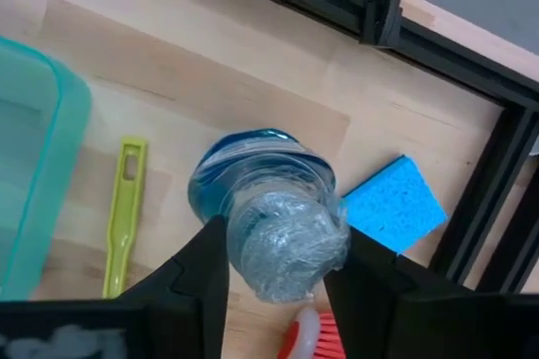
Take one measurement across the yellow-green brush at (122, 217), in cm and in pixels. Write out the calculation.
True span ≈ 2.0 cm
Endpoints: (109, 215), (138, 220)
Span in pixels = √((138 − 109)² + (220 − 215)²) = 29 px
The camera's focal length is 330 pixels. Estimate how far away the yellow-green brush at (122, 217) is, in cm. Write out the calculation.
Distance from the camera = focal length × true span / span in pixels = 330 × 2.0 / 29 = 22.8 cm
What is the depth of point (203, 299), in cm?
6.2
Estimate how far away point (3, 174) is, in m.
0.228
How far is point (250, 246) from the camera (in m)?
0.084
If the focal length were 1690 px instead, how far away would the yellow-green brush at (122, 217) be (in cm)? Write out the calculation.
Distance from the camera = focal length × true span / span in pixels = 1690 × 2.0 / 29 = 116.6 cm
